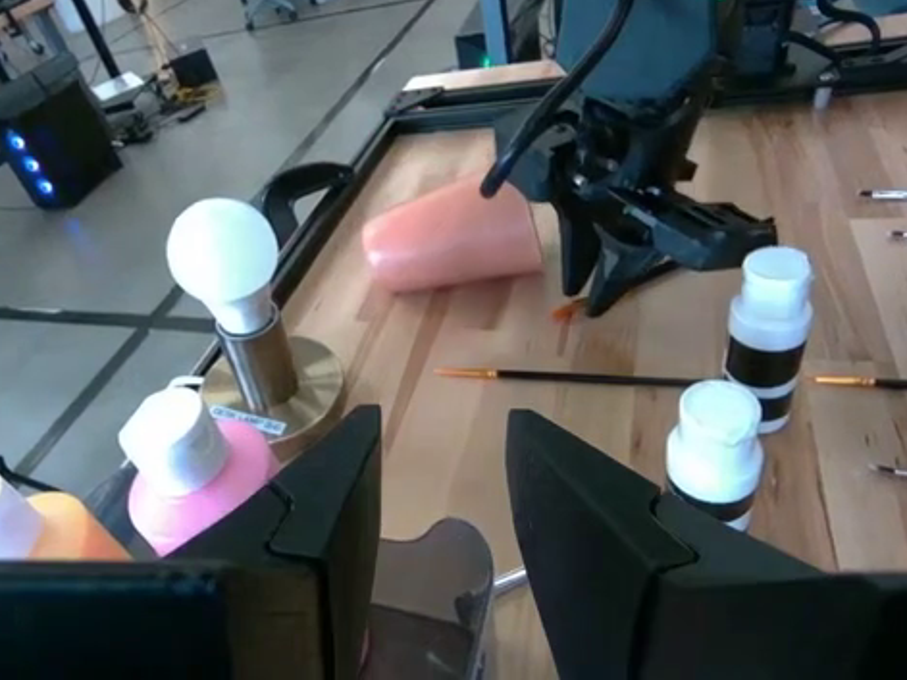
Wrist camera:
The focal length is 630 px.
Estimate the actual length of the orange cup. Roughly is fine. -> It measures roughly 13 cm.
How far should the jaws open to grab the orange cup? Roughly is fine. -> 7 cm, roughly.
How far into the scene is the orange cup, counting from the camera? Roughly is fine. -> Somewhere near 45 cm.
